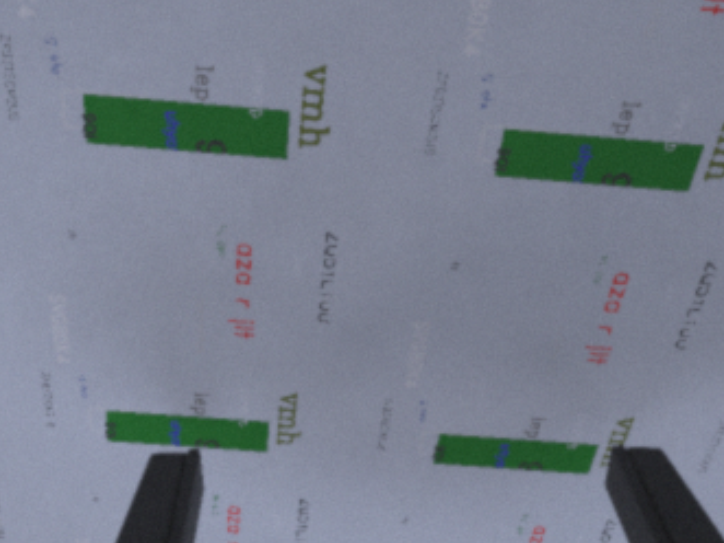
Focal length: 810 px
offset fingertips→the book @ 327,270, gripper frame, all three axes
0.4 in to the left, then 1.0 in up, then 0.4 in forward
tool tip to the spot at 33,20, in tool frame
1.8 in to the left, then 2.4 in up, then 0.3 in forward
